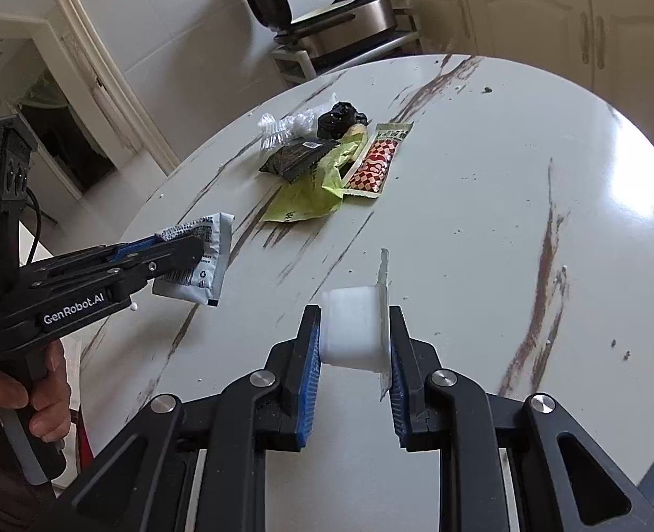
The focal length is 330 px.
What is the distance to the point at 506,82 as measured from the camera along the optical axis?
258 mm

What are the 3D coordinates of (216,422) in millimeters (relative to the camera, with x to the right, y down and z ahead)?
(-26, 36, 66)

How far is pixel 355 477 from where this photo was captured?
0.12 metres

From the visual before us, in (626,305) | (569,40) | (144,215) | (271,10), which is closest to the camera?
(626,305)

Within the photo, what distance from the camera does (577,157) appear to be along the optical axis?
17.2cm

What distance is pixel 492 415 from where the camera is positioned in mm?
69

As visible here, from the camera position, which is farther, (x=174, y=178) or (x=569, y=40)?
(x=569, y=40)

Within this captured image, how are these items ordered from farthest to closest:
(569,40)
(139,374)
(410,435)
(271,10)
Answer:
(271,10), (569,40), (139,374), (410,435)

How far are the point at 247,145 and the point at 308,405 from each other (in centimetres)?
35.7

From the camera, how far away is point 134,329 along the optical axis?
0.24 metres

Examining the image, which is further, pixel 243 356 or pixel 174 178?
pixel 174 178

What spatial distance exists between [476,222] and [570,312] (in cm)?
7.9

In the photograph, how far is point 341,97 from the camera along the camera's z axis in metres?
0.36

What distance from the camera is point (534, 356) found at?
0.12m

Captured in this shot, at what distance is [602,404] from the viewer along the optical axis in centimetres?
9.4

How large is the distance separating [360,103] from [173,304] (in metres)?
0.28

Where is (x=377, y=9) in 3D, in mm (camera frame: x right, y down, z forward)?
(139, -759, 746)

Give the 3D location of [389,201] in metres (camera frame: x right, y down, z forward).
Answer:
(0.043, -0.044, 0.218)

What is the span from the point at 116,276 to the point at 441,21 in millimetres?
1173

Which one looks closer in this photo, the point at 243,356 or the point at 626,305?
the point at 626,305

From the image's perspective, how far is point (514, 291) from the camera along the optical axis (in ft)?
0.48

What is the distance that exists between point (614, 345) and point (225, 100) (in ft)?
4.01

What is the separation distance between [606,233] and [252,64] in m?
1.18
